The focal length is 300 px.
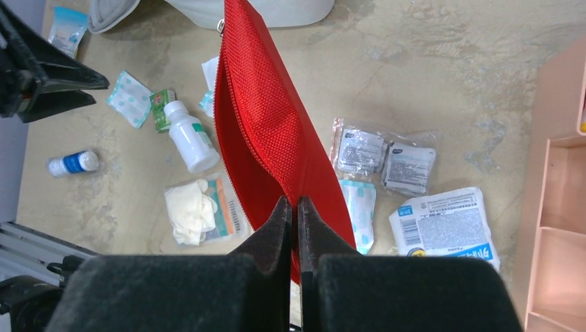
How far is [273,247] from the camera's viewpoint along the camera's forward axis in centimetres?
8.3

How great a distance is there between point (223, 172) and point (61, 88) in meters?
0.205

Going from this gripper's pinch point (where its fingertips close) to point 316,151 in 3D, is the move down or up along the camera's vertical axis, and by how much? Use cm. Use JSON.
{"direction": "up", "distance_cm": 2.5}

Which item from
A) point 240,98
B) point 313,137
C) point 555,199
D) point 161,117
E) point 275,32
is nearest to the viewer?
point 240,98

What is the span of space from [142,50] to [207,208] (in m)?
0.279

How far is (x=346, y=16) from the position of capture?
37.4cm

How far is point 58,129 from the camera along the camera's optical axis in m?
0.537

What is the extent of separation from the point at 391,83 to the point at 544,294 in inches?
10.38

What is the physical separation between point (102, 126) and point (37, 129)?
166 mm

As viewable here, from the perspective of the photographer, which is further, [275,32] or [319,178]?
[275,32]

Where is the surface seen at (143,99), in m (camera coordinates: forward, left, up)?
(0.474, 0.247, 0.113)

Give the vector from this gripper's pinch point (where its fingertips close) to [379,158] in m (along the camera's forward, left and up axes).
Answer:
(0.203, -0.097, 0.029)

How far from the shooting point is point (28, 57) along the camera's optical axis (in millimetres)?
297

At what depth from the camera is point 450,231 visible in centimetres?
31.6

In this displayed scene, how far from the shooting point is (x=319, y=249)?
0.083 meters

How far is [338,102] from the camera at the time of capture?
1.233ft

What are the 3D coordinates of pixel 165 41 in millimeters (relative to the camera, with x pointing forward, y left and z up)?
(462, 207, 201)

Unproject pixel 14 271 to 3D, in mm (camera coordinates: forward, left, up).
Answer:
(562, 538, -190)

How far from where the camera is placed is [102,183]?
501 millimetres

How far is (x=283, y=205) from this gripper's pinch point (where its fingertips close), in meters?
0.024

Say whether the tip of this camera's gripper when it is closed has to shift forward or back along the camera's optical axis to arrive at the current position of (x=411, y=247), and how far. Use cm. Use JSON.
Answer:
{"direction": "forward", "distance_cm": 18.0}

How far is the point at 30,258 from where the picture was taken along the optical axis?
1.805 feet

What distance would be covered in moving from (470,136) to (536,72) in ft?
0.294

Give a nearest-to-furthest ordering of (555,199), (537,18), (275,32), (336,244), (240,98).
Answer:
(336,244) → (240,98) → (555,199) → (537,18) → (275,32)

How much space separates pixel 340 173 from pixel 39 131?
572 millimetres

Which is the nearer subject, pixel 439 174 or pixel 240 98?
pixel 240 98

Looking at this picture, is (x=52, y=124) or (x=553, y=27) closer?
(x=553, y=27)
